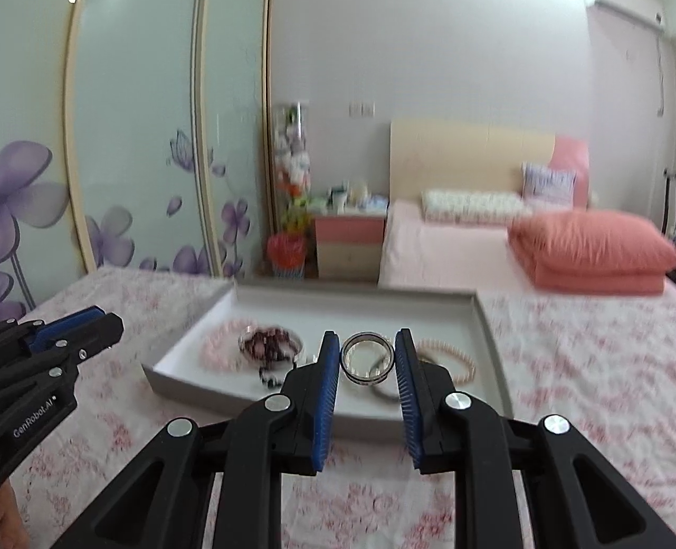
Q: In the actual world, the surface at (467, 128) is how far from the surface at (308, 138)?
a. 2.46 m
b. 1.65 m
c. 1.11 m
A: c
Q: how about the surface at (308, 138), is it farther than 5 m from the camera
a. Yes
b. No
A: b
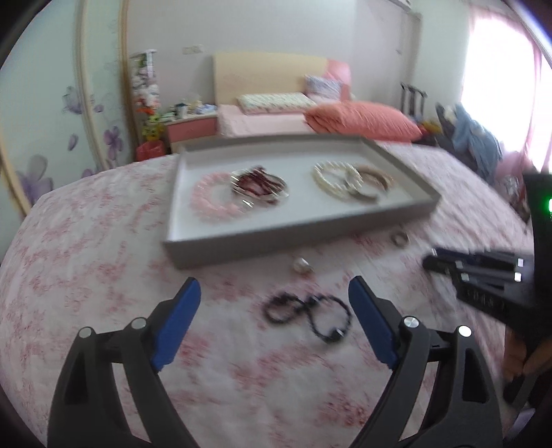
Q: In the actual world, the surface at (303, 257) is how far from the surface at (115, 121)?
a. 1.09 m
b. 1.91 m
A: b
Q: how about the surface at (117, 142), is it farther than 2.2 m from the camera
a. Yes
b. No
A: b
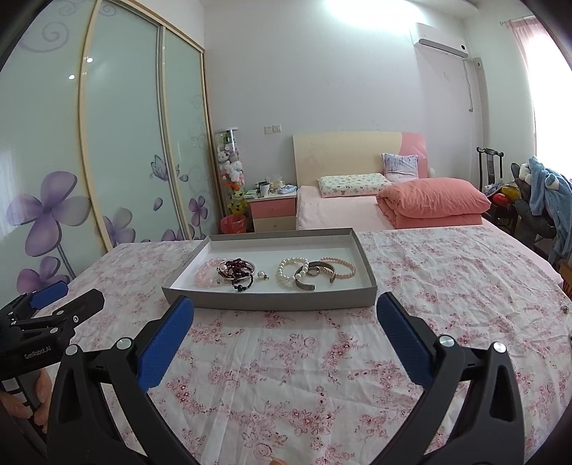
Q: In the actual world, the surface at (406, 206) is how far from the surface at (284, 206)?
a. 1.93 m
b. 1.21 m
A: b
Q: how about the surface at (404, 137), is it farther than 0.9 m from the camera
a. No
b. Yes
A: b
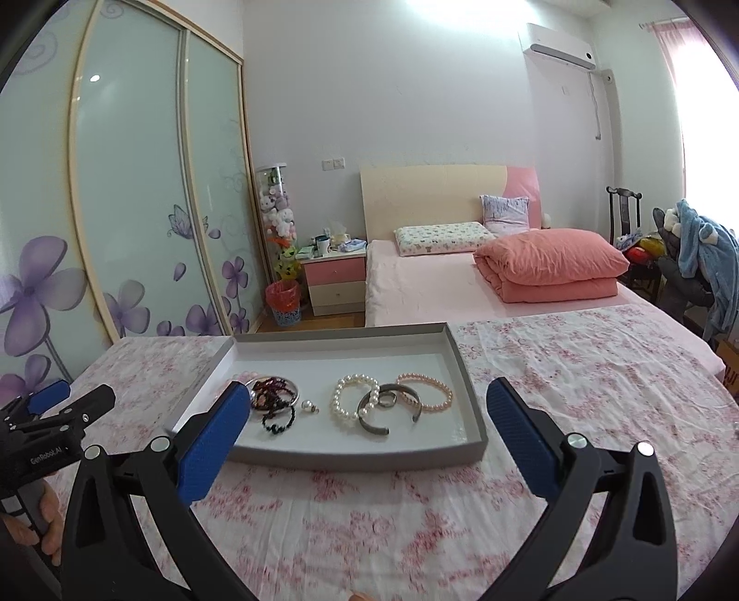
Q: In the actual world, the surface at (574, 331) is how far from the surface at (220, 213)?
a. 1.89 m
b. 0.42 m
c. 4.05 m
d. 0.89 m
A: a
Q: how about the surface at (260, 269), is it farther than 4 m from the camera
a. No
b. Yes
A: a
